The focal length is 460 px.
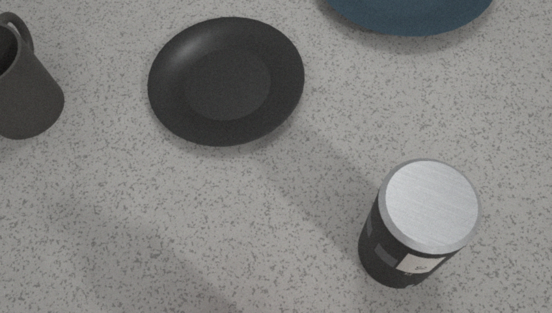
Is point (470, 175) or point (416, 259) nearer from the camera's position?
point (416, 259)

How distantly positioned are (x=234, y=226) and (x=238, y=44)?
0.673 feet

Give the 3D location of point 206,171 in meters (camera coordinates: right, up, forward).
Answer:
(-0.067, -0.015, 0.448)

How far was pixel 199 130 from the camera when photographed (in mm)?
455

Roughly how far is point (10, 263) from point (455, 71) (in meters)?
0.472

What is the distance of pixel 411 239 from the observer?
11.28 inches

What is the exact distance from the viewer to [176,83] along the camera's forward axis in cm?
48.6

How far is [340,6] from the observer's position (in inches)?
20.02

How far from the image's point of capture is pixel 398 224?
29.1 cm

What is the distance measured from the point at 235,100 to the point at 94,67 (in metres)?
0.166

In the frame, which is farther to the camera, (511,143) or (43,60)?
(43,60)

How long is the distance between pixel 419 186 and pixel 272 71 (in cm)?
23.9

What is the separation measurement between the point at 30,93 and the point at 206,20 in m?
0.195

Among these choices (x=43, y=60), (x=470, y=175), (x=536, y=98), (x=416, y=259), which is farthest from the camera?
(x=43, y=60)

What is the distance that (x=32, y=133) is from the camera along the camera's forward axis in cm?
46.8

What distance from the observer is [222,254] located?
411mm

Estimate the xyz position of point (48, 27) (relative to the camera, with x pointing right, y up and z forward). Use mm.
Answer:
(-265, 150, 538)

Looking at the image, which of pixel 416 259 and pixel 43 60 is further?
pixel 43 60

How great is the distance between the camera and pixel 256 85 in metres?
0.485

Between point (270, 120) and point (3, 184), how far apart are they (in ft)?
0.876

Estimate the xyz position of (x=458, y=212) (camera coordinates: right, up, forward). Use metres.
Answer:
(0.115, -0.036, 0.293)

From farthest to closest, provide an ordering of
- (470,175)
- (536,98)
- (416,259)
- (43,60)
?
(43,60) > (536,98) > (470,175) > (416,259)

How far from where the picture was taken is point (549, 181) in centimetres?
42.9
